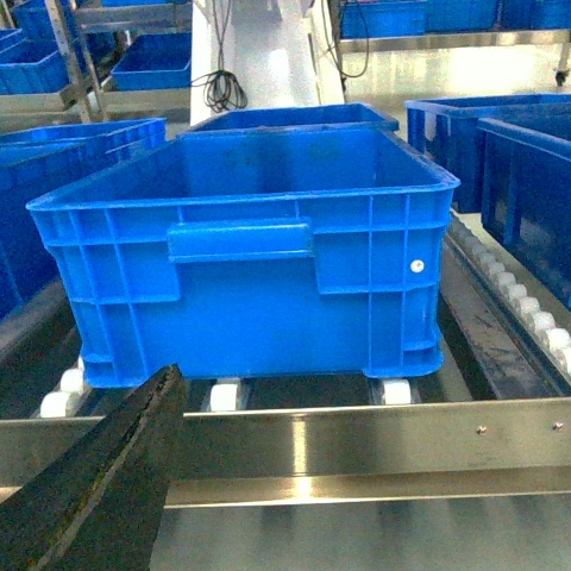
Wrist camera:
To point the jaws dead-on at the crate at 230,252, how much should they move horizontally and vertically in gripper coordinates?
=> Left: 7.2 cm, down: 7.5 cm.
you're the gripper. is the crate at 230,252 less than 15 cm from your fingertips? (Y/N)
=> N.
